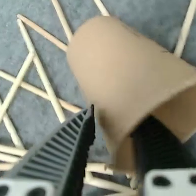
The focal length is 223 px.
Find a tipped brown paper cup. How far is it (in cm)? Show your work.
Position in the image: (129, 71)
Edge pixels: (106, 138), (159, 45)
Apparent size = √((159 − 106)² + (138 − 45)²) = 107 px
Real size ≈ 6.2 cm
Depth = focal length × real size / apparent size = 223 × 6.2 / 107 = 12.9 cm
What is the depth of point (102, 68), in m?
0.135
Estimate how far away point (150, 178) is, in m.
0.074
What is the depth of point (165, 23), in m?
0.189
